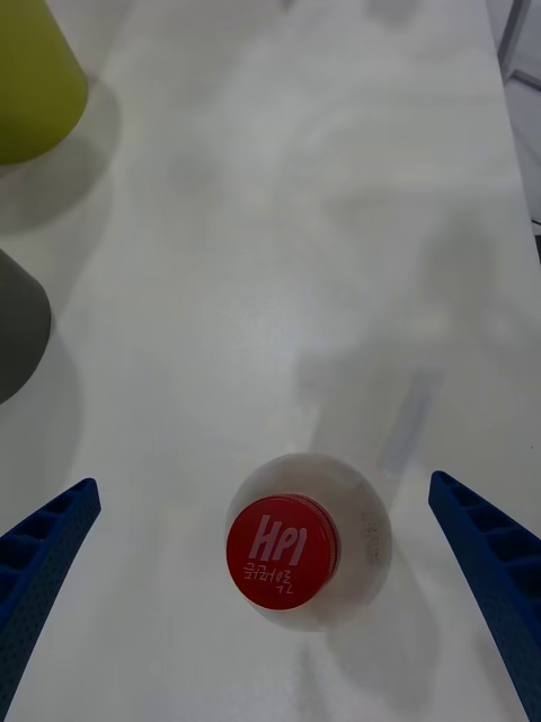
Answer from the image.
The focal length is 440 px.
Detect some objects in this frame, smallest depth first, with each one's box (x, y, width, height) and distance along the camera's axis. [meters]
white bottle with red cap: [227, 454, 164, 174]; 0.120 m
yellow-green cup: [0, 0, 88, 164]; 0.446 m

